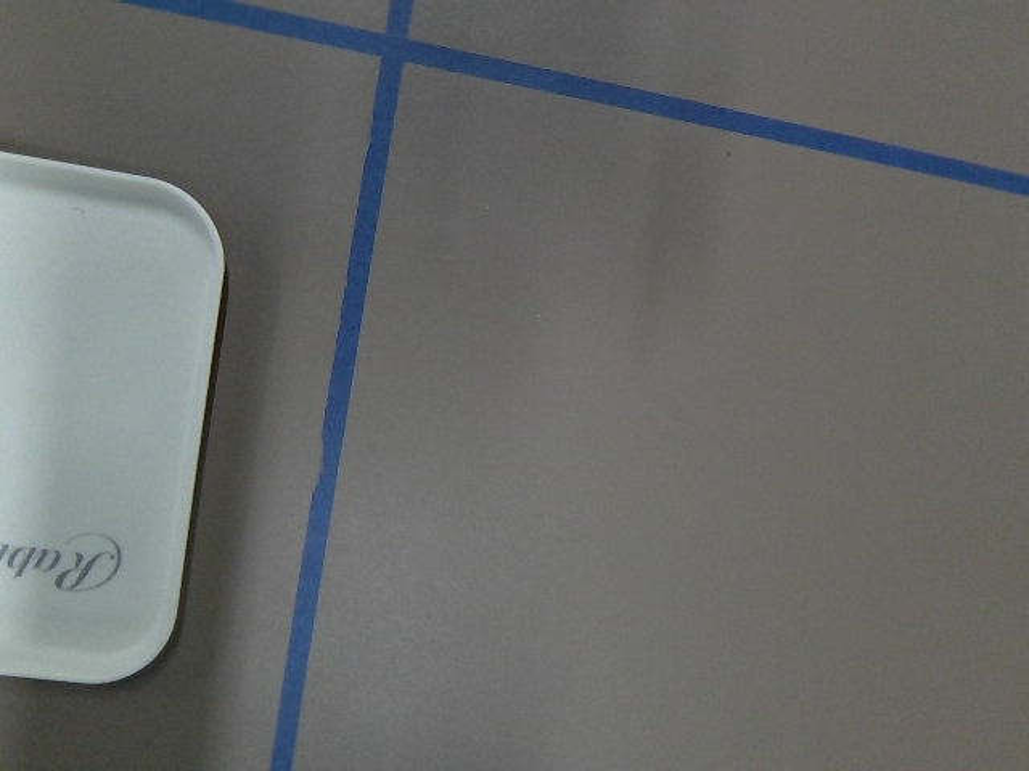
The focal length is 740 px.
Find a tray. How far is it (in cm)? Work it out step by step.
Position in the image: (97, 402)
Edge pixels: (112, 172), (112, 681)
Apparent size = 681 - 172 = 509 px
True size: about 22.2 cm
Distance = focal length * true size / apparent size = 740 * 22.2 / 509 = 32.3 cm
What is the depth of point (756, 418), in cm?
36.6
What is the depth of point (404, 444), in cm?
34.4
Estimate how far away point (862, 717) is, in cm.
38.4
